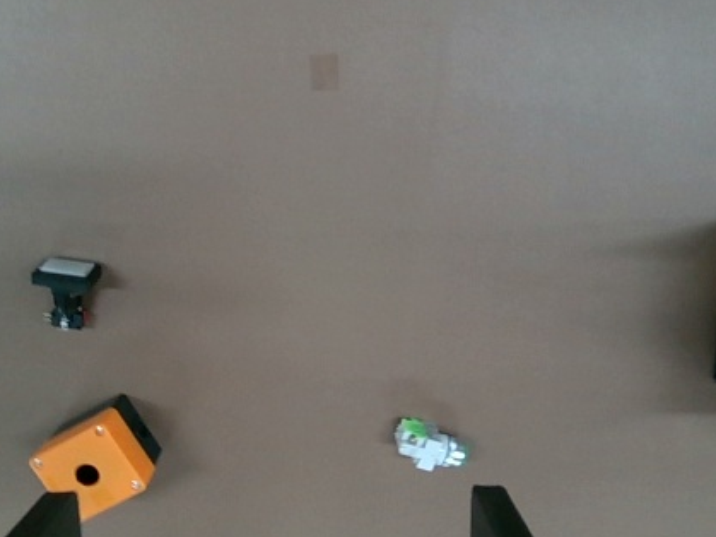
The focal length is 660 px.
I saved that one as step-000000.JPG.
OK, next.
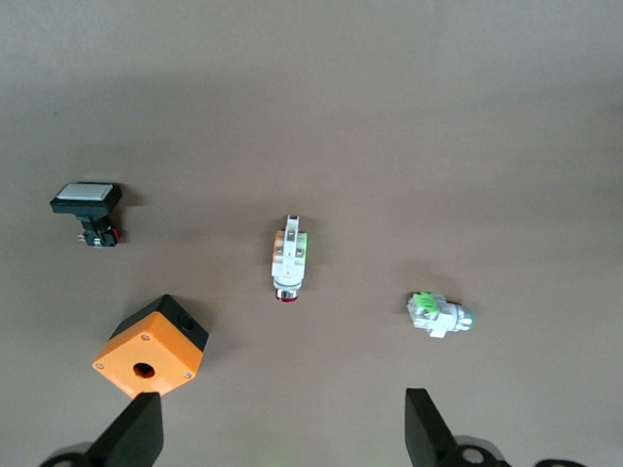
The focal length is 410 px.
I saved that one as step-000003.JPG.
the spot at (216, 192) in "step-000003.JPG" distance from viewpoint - 15.3 in
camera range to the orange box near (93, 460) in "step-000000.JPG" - 22.0 in
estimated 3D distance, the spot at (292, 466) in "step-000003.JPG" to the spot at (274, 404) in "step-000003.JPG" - 5.0 in
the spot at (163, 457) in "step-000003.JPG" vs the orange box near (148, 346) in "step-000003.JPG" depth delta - 6.7 in
